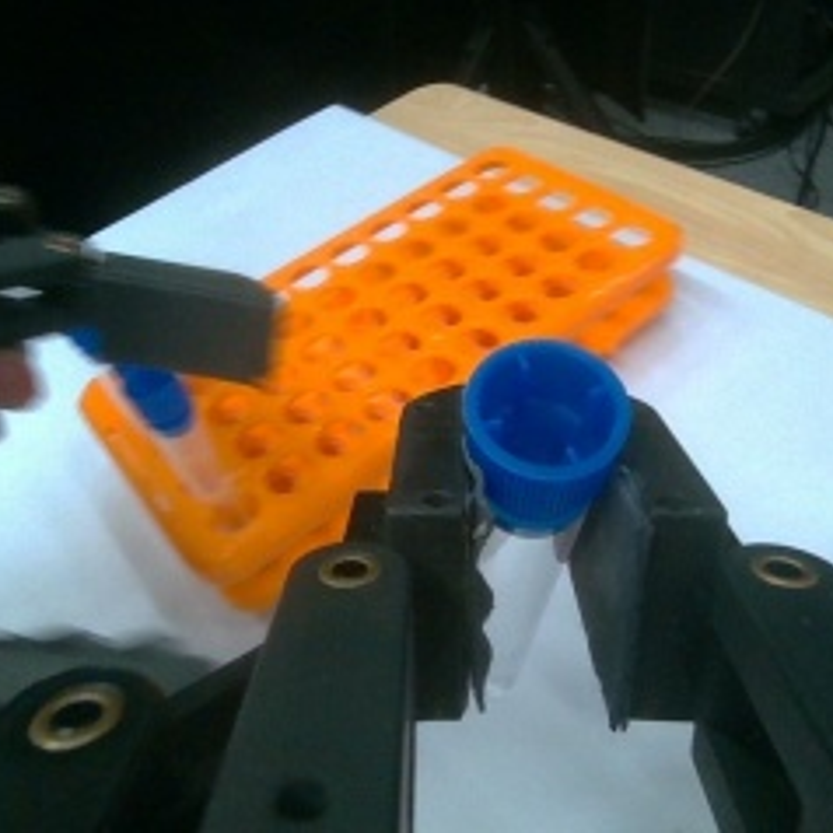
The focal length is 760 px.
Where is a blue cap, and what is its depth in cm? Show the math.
Pixel: (547, 411)
Edge pixels: (547, 341), (547, 530)
Size in pixels = 530 - 341 = 189 px
Real size ≈ 2.2 cm
Distance = focal length * real size / size in pixels = 760 * 2.2 / 189 = 8.8 cm
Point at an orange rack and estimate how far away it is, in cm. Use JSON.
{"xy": [505, 257], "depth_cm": 33.2}
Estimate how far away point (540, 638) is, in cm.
26.4
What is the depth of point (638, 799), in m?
0.226
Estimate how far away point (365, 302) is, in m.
0.325
